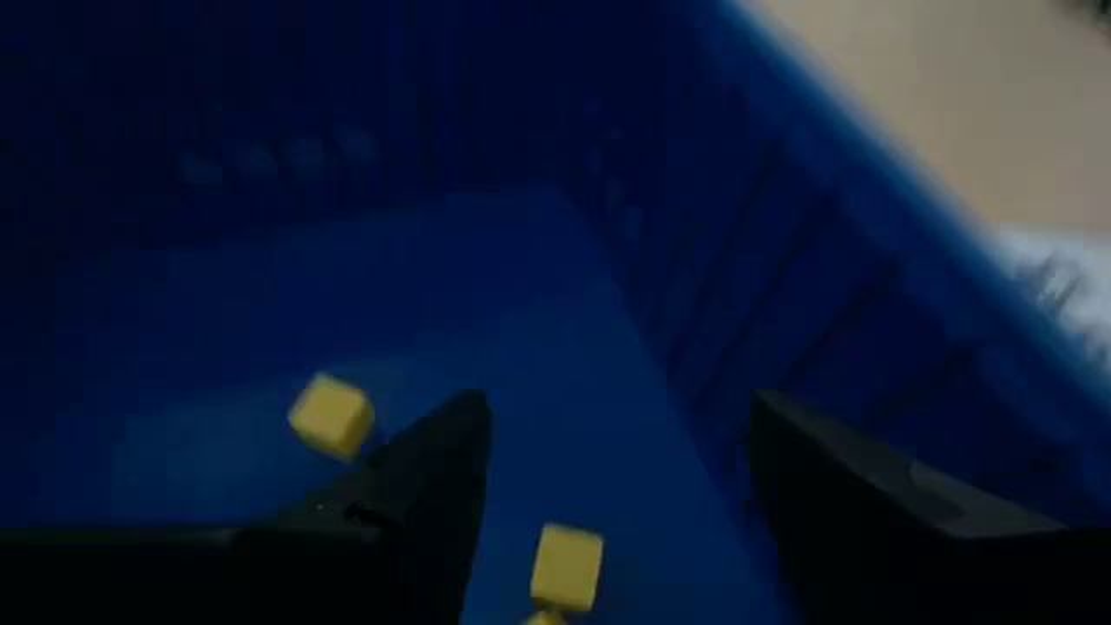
With the gripper at the image centre, which of its sides is less likely to bump the yellow cube seen at (334, 410), left or right?
right
Which way does the yellow cube seen at (334, 410) travel if it's shoved inward, toward the photo's middle, right or left?
right
